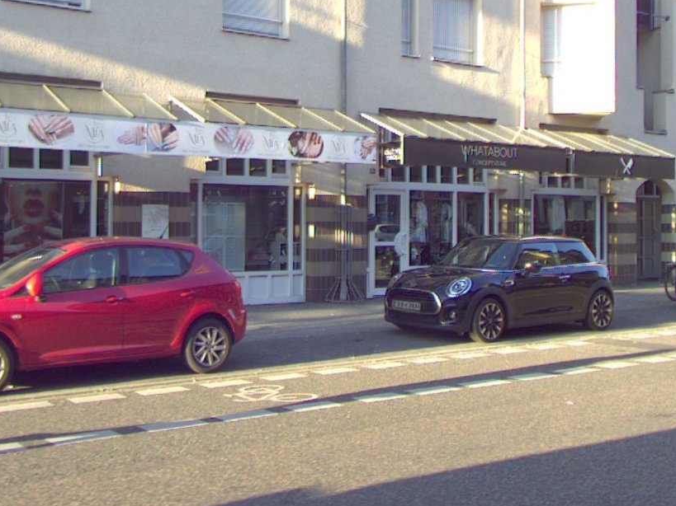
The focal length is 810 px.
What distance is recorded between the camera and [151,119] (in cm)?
1206

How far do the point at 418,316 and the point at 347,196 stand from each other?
16.0 feet

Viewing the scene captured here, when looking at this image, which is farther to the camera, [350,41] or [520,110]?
[520,110]

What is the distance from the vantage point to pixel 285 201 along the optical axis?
50.6ft

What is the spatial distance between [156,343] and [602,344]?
18.9ft

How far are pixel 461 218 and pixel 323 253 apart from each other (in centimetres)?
444

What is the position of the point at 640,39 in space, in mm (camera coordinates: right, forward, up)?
(8261, 23755, 5718)

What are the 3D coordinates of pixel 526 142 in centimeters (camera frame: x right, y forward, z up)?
(381, 1750, 221)

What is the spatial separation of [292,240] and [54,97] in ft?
21.0

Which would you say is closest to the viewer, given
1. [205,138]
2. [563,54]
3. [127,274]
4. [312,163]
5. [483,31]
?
[127,274]

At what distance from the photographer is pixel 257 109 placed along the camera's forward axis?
14.9 metres

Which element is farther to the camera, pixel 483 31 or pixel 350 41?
pixel 483 31

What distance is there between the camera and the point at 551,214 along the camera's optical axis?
20.7 m

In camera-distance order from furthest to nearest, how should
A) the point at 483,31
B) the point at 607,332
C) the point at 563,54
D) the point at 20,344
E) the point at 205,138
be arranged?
the point at 563,54 → the point at 483,31 → the point at 205,138 → the point at 607,332 → the point at 20,344

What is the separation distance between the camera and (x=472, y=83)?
59.8ft

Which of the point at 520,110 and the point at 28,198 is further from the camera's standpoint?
the point at 520,110

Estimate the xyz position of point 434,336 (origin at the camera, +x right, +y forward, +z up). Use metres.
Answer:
(1.27, 11.56, -1.09)

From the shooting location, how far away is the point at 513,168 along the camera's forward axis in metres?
19.2

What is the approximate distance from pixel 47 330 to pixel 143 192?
234 inches

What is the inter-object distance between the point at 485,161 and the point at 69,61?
27.6ft

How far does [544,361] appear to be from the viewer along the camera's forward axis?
31.1ft

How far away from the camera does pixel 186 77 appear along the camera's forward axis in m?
13.8

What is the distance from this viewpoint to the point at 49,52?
12250 mm
